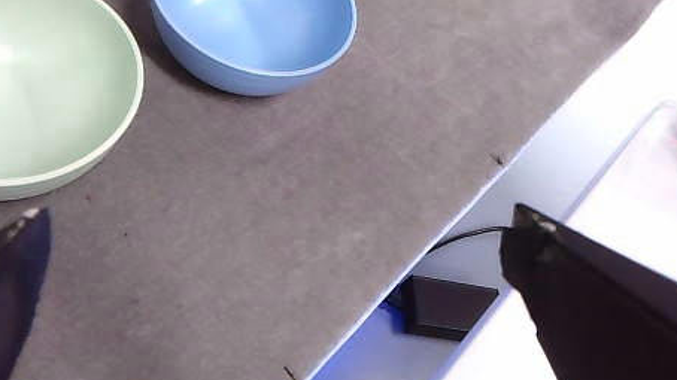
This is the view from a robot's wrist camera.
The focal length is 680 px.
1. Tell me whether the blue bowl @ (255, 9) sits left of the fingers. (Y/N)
Y
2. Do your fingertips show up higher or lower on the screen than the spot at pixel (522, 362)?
higher
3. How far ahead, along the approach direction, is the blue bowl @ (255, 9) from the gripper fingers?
approximately 0.360 m
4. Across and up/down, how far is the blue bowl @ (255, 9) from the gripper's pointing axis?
left by 0.018 m / down by 0.041 m
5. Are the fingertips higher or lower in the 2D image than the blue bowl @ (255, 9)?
lower
